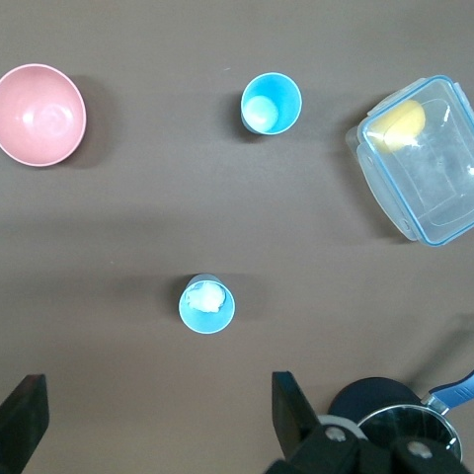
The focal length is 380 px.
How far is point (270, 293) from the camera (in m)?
0.606
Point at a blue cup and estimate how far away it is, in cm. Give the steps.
Position in the image: (273, 98)
Endpoints: (271, 72), (271, 134)
Size in the image = 134 - 72 = 62 px
Real size ≈ 8.7 cm
Distance = focal length · real size / size in the image = 380 · 8.7 / 62 = 53.3 cm
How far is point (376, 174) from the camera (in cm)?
51.6
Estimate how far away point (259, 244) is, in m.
0.594
